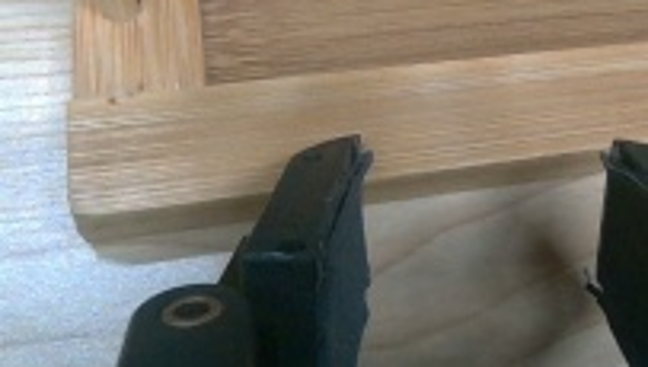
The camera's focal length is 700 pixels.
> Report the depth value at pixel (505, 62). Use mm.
~116 mm
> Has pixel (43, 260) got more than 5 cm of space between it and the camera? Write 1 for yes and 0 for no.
1
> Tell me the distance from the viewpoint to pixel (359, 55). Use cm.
~12.4 cm
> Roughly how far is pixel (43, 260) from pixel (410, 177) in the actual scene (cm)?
~5.7 cm
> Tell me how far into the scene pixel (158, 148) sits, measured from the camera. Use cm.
~10.9 cm
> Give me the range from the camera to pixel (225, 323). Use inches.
~2.7 in
